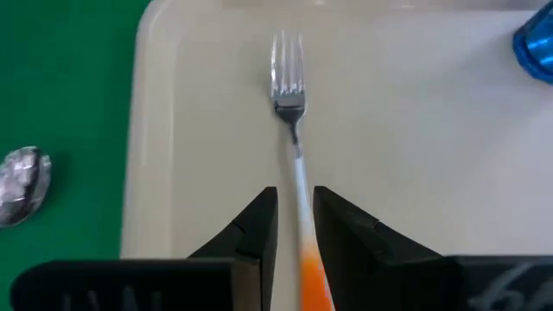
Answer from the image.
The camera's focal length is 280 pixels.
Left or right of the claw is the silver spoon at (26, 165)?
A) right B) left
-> B)
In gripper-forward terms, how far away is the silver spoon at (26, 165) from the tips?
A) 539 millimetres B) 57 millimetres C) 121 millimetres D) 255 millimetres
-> B)
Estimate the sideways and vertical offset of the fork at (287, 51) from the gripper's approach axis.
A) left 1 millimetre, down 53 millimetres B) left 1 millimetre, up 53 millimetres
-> B)
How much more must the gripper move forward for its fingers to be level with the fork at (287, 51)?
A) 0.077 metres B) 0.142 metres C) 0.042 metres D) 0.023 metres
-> B)
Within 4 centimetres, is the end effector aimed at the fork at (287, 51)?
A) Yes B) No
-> B)
